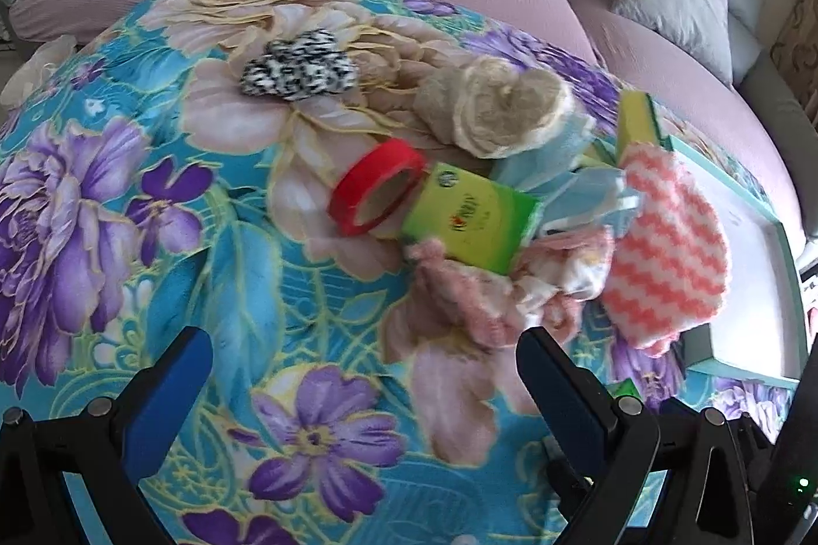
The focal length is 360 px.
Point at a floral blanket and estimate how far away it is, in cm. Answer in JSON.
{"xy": [353, 440], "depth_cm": 14.2}
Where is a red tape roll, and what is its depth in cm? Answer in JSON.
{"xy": [392, 159], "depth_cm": 16.9}
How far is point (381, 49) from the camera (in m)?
0.287
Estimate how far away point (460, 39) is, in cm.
31.7
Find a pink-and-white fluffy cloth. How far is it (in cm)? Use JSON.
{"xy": [667, 303], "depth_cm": 13.9}
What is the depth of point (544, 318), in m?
0.148
